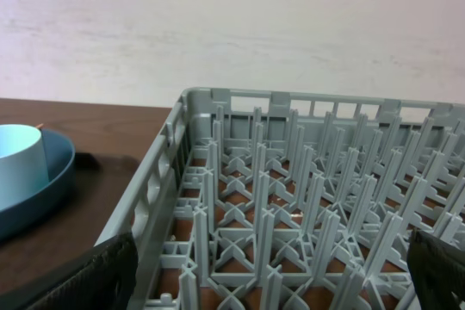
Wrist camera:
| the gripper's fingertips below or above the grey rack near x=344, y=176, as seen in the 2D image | below |
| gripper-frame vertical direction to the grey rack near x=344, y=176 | down |
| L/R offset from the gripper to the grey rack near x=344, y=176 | right by 95 millimeters |
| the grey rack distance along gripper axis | 234 millimeters |
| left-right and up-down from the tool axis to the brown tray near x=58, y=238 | left by 215 millimeters, down by 127 millimeters |
